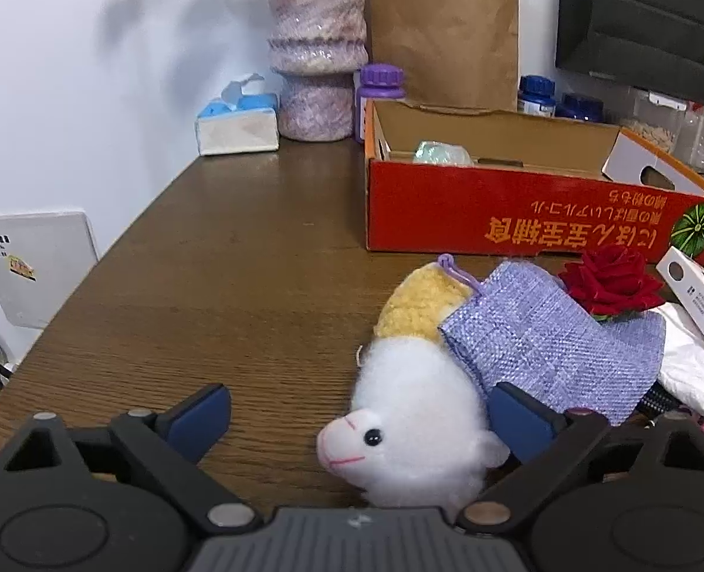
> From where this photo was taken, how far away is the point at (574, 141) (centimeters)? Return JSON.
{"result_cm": 46.3}
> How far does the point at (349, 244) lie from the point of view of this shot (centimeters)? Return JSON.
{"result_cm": 32.8}
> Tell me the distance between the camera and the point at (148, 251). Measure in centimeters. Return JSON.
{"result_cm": 32.1}
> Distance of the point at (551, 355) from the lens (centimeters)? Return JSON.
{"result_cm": 15.7}
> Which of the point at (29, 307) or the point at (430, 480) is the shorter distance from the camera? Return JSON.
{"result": "point at (430, 480)"}
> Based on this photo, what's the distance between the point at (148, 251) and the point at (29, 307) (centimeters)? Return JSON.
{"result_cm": 87.3}
